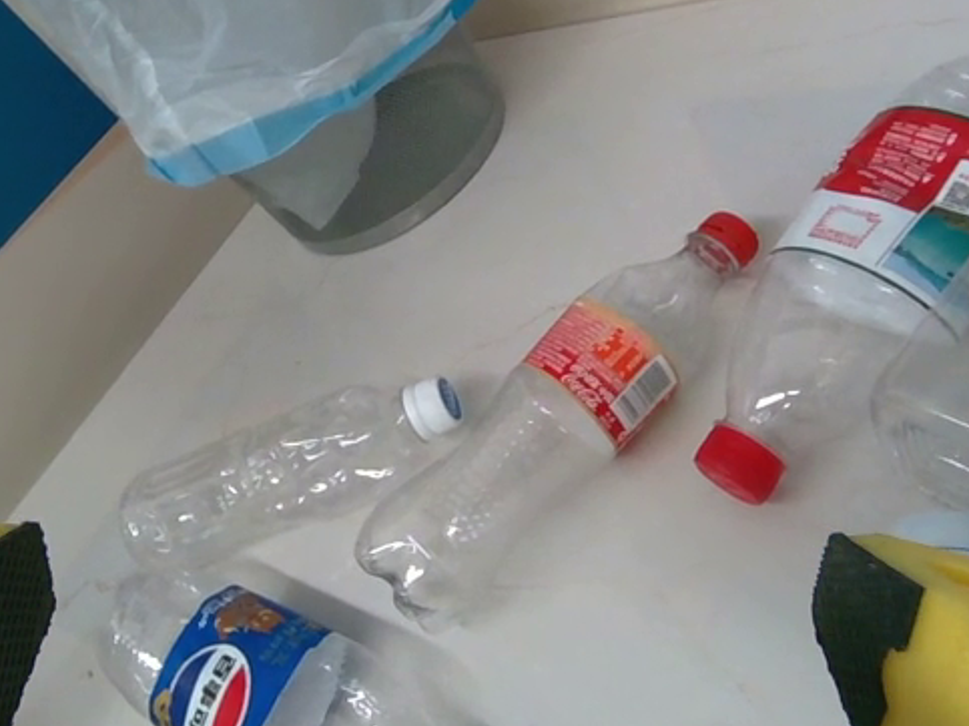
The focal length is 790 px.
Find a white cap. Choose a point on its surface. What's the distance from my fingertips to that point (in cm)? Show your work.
Where the fingertips would meet: pixel (432, 568), depth ~ 9.4 cm
White cap: pixel (432, 406), depth ~ 40.8 cm
Ahead = object depth - fingertip depth = 40.8 - 9.4 = 31.4 cm
Right of the fingertips ~ 0.4 cm
Down from the fingertips ~ 2.8 cm
Straight-line distance = sqrt(ahead**2 + right**2 + down**2) = sqrt(31.4**2 + 0.4**2 + 2.8**2) = 31.5 cm
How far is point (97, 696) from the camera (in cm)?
45.7
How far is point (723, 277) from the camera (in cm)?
38.7
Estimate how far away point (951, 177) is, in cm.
32.6
